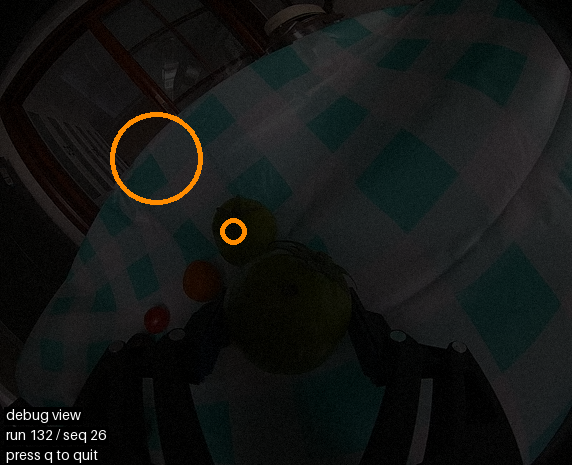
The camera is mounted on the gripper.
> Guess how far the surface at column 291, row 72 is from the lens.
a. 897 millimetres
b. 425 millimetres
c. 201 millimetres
c
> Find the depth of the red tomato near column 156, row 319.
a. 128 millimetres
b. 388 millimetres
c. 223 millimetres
c
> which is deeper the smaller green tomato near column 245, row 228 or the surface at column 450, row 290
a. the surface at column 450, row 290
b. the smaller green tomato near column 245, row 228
b
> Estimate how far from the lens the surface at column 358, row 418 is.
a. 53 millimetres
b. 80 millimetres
b
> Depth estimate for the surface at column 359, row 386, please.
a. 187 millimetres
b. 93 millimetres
b
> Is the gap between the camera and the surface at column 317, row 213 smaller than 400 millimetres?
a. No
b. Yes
b
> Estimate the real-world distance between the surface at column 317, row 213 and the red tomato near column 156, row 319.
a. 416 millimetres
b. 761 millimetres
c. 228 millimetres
c
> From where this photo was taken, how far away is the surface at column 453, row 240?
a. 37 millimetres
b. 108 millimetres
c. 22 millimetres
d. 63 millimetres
b
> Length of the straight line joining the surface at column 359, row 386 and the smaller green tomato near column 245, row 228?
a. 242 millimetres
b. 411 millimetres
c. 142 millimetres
c
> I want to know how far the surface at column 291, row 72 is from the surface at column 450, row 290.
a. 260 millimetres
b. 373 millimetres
a
